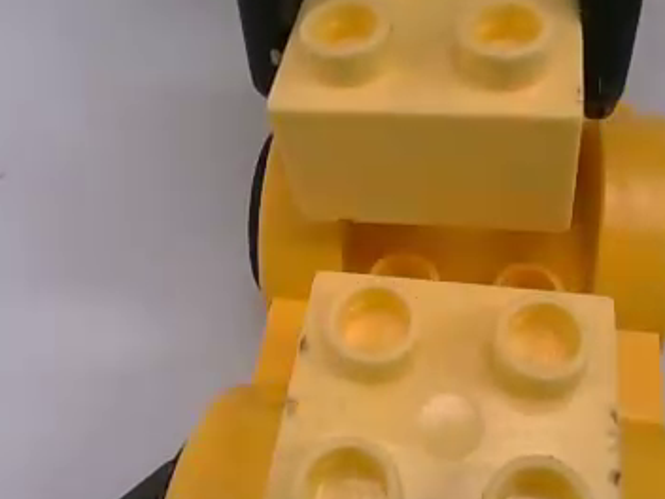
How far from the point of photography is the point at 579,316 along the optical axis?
0.230 ft

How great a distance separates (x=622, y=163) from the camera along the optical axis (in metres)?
0.091

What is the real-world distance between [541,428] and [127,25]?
134 millimetres

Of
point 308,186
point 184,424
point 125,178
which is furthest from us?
point 125,178

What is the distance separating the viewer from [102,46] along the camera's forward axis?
0.533ft

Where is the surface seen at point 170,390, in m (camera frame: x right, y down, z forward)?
(-0.024, 0.022, 0.118)

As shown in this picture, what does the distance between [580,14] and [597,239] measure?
28 mm

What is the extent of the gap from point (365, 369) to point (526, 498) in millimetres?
19

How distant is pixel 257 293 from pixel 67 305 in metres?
0.031

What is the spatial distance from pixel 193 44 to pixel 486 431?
0.391ft

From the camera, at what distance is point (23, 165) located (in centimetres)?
14.6

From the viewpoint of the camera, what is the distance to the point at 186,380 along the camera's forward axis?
119 millimetres

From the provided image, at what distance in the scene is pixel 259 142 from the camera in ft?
0.471

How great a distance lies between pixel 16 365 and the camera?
0.124 metres

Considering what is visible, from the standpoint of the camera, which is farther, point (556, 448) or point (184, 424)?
point (184, 424)

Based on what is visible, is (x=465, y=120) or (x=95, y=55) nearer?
(x=465, y=120)

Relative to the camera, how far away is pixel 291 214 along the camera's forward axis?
0.097 m

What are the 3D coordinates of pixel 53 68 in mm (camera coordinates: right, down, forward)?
(-57, -37, 160)

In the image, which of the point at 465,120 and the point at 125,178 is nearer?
the point at 465,120

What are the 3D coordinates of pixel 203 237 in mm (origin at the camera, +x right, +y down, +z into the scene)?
(-22, -2, 133)

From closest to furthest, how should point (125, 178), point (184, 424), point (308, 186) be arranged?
point (308, 186)
point (184, 424)
point (125, 178)

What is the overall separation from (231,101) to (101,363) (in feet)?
0.188

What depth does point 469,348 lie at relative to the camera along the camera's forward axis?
0.071m
